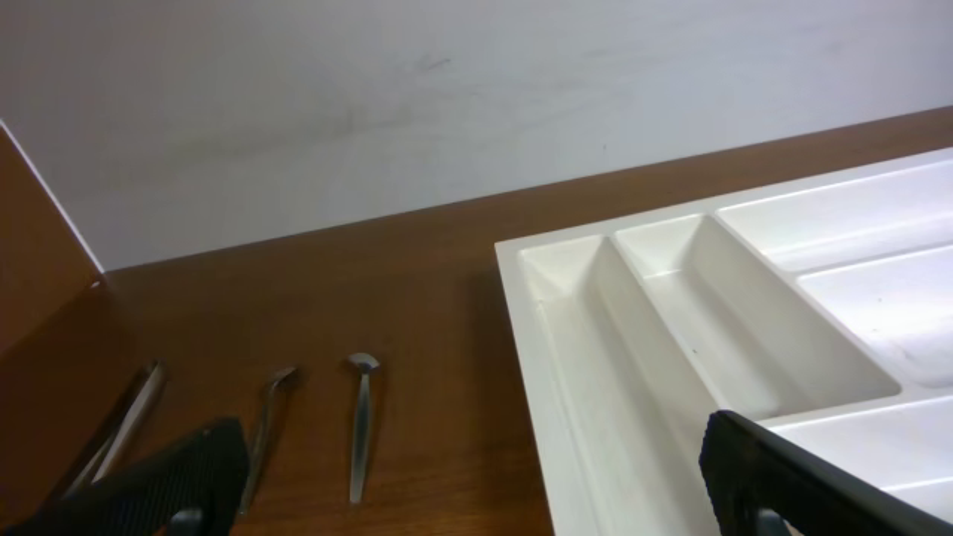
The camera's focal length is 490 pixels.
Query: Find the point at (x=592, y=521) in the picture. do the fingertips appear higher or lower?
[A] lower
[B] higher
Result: B
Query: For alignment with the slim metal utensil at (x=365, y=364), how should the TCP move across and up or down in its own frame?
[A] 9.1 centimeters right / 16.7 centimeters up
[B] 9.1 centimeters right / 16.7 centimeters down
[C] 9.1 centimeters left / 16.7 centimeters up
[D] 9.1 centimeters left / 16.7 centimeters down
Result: D
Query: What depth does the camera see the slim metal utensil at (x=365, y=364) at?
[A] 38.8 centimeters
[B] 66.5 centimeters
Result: A
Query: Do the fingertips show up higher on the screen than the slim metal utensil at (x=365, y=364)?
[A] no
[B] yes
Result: A
